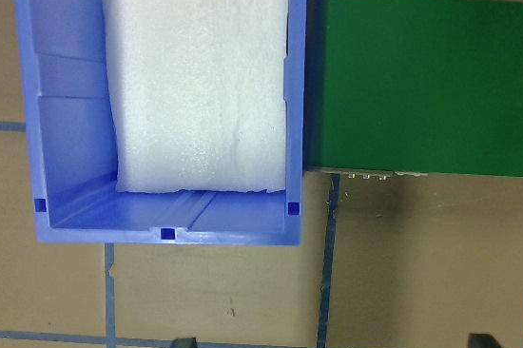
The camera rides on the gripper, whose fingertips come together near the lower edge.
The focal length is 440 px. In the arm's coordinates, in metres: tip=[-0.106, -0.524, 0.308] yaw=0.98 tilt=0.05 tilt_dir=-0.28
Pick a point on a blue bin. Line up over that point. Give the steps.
Blue bin: at (79, 207)
Where the gripper would land: (304, 195)
Gap right in the image ≈ -0.193 m
Gap up in the image ≈ 0.011 m (as if seen from straight overhead; perspective puts the point's pixel below the landing spot)
Image right, in the arm's axes = (cos(yaw), sin(yaw)) = (cos(0.98), sin(0.98)) = (0.557, 0.830)
Image up, in the arm's axes = (-sin(yaw), cos(yaw)) = (-0.830, 0.557)
Move = gap right * image right + gap up * image up = -0.193 * (0.557, 0.830) + 0.011 * (-0.830, 0.557) = (-0.117, -0.154) m
Target = tip + move = (-0.106, -0.524) + (-0.117, -0.154) = (-0.223, -0.678) m
Length of the move = sqrt((-0.117)^2 + (-0.154)^2) = 0.193 m
Lined up already (within 0.02 m)? 0.193 >= 0.02, so no
